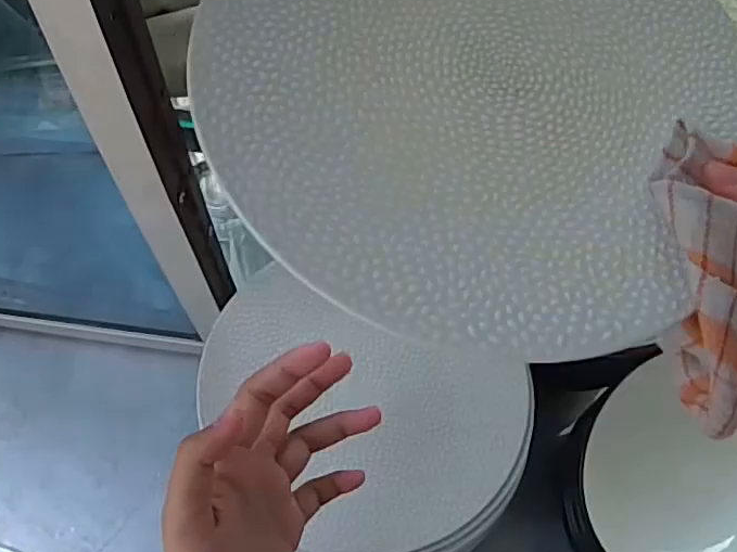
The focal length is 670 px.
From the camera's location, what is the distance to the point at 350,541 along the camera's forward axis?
37.6 cm

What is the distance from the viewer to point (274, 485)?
294mm

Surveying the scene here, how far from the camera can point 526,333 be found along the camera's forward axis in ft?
0.604

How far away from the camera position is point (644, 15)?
0.234 m

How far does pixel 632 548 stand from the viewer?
1.257 ft

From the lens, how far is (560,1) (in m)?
0.237

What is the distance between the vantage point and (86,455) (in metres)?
0.507

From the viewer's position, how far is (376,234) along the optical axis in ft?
0.644
